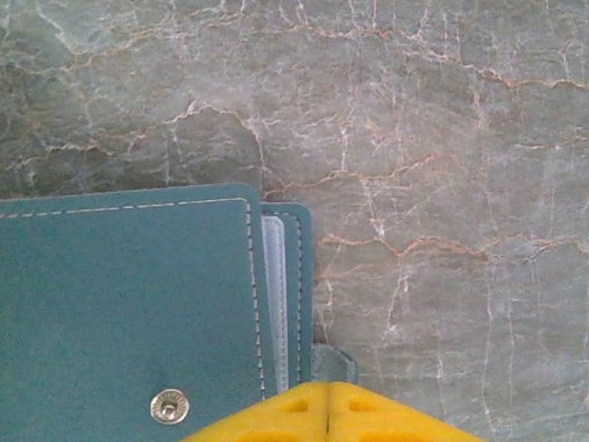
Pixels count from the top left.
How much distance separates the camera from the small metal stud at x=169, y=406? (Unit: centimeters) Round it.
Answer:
11
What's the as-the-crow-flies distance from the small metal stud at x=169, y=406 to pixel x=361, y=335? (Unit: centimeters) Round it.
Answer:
6
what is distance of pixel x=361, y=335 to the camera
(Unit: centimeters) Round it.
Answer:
14
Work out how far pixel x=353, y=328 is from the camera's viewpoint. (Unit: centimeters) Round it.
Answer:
14
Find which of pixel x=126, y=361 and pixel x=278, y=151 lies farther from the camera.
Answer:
pixel x=278, y=151
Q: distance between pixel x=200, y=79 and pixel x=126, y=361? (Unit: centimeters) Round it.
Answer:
7
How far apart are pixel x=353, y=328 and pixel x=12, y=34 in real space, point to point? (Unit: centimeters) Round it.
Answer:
12
